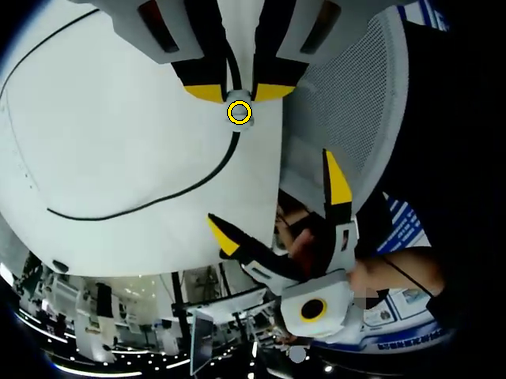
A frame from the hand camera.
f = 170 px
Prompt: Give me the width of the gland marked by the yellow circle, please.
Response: 1.9cm

